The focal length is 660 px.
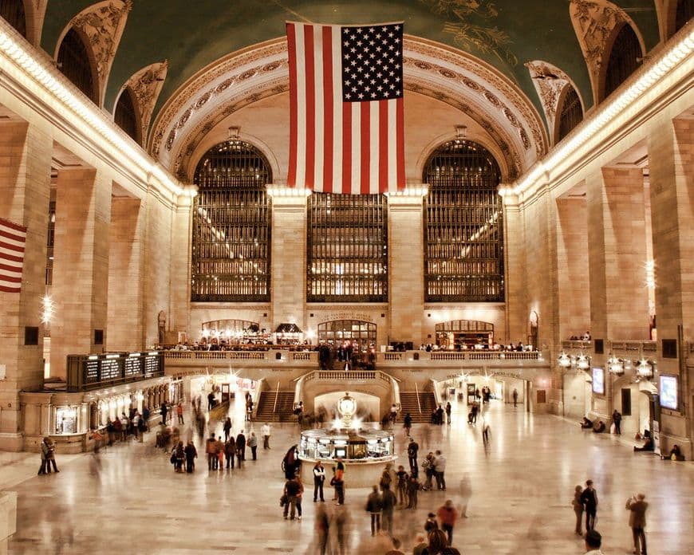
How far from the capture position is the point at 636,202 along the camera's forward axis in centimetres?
2578

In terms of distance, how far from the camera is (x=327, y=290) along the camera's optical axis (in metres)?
38.1

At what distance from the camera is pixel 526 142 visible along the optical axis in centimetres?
3497

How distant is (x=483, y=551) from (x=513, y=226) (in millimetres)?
28891

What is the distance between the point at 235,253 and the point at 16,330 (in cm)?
1928

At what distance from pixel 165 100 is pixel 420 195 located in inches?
584

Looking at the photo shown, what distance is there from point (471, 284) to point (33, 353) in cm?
2448

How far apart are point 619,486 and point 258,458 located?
31.4 feet

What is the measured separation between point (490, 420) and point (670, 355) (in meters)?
9.65

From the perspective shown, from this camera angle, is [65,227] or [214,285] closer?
[65,227]

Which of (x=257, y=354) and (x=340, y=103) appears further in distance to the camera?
(x=257, y=354)

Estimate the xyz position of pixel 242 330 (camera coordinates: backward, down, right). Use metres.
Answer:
(-37.94, 3.04, -5.97)

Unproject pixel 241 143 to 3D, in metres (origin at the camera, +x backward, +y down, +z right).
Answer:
(-38.53, -7.78, -6.16)

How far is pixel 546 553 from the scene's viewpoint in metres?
10.7

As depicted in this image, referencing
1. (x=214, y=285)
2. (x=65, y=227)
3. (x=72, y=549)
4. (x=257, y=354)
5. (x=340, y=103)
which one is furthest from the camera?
(x=214, y=285)

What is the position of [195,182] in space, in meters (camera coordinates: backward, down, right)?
(-38.62, -5.57, -8.87)

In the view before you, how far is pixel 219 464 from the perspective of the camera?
56.8 ft

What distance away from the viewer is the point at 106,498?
14125 mm

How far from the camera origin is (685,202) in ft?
64.6

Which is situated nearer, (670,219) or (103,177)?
(670,219)

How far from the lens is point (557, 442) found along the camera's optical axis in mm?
22281

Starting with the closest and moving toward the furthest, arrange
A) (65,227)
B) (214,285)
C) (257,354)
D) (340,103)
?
(340,103), (65,227), (257,354), (214,285)

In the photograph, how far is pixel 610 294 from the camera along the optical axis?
25.3 meters
